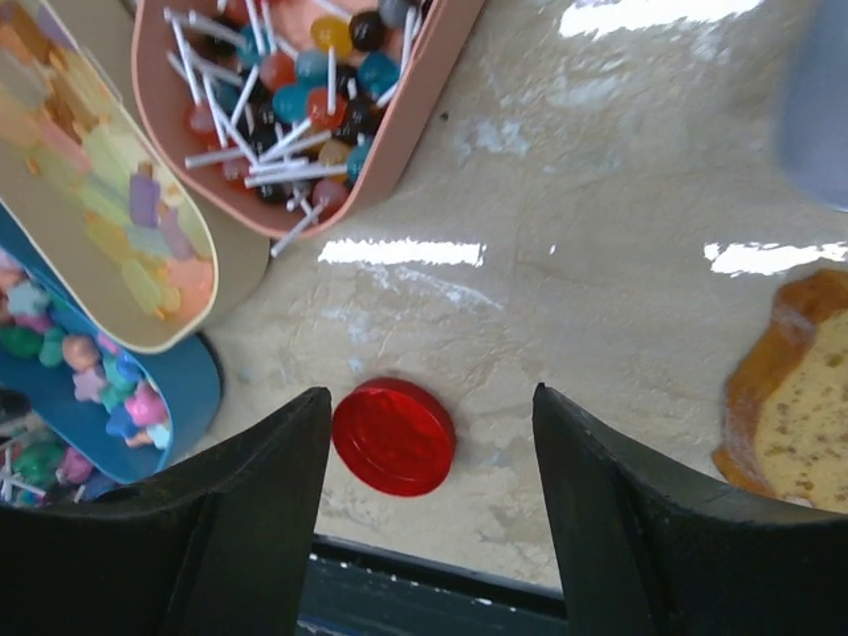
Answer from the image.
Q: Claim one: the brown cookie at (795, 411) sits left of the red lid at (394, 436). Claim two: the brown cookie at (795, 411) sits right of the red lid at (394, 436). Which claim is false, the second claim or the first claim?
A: the first claim
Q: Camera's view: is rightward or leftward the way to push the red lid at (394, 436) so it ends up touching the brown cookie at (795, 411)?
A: rightward
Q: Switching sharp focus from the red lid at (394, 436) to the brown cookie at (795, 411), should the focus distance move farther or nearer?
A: nearer
